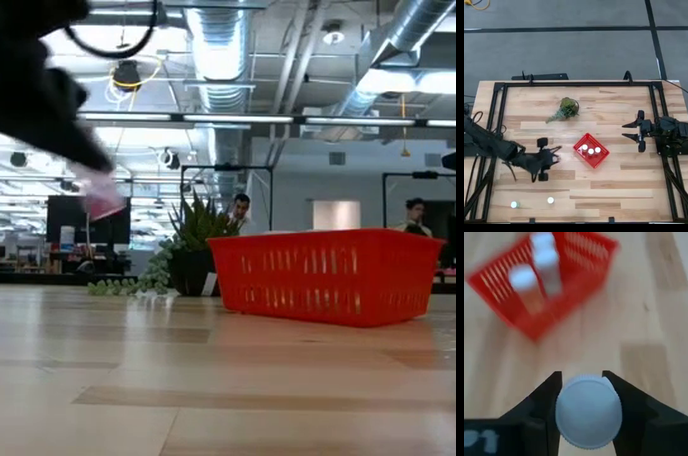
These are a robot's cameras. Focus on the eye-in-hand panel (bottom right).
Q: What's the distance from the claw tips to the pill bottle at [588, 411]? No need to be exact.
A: 3 cm
